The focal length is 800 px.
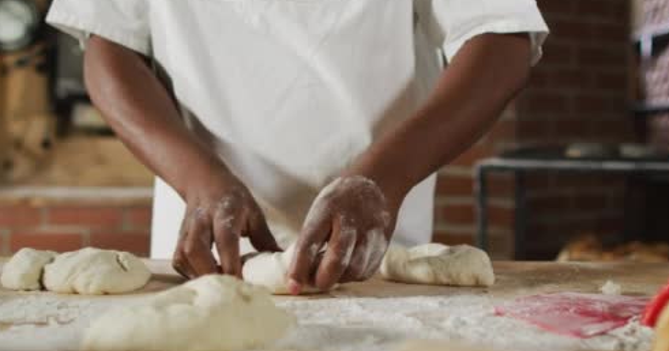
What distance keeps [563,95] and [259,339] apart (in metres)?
2.42

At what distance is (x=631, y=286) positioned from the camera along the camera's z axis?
908mm

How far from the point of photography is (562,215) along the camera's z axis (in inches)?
114

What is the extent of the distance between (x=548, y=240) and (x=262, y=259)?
7.13ft

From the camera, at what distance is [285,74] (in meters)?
1.16

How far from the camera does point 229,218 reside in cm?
86

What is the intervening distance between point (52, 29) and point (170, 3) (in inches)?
94.0

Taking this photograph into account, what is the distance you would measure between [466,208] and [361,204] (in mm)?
1799

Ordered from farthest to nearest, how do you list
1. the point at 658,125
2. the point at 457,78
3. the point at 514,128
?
the point at 658,125 > the point at 514,128 > the point at 457,78

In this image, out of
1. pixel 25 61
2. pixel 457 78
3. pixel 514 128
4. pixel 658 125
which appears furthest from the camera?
pixel 658 125

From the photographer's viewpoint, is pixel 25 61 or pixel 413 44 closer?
pixel 413 44

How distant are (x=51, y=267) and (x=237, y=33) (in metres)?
0.45

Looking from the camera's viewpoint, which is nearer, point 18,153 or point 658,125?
point 18,153

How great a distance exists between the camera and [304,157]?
115cm

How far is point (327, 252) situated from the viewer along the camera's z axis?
2.65 feet

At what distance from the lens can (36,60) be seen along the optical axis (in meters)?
3.34

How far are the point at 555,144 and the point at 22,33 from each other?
7.01ft

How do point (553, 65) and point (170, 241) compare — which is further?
point (553, 65)

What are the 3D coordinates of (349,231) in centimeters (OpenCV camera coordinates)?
(2, 6, 81)

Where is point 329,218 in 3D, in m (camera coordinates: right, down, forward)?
(-0.01, 0.04, 0.82)

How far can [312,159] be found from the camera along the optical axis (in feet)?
3.78

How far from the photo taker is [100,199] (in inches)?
114

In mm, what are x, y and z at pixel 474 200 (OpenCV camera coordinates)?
(456, 82, 2582)
